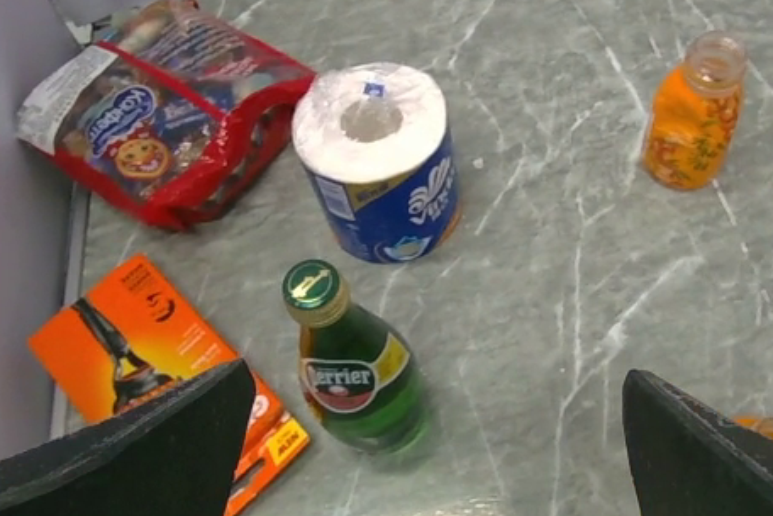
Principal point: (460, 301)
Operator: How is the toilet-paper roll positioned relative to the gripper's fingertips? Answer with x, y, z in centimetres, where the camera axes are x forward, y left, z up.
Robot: [27.3, 4.9, 10.6]
